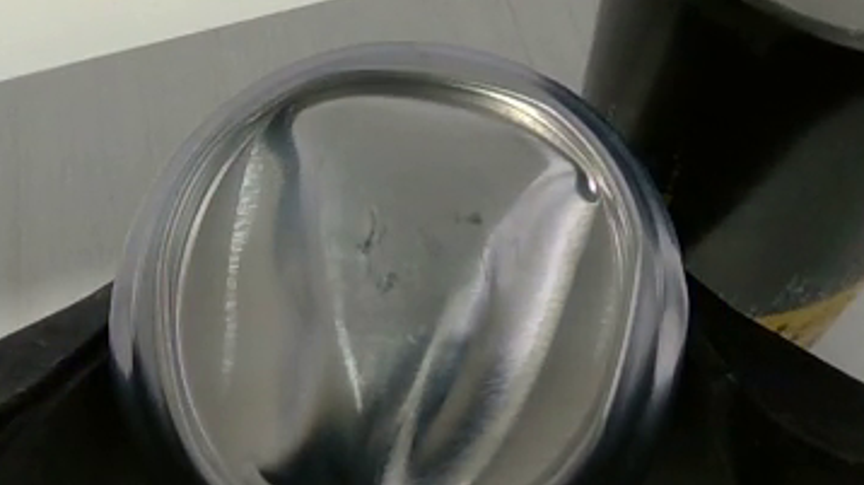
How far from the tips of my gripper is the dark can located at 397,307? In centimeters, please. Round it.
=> 5
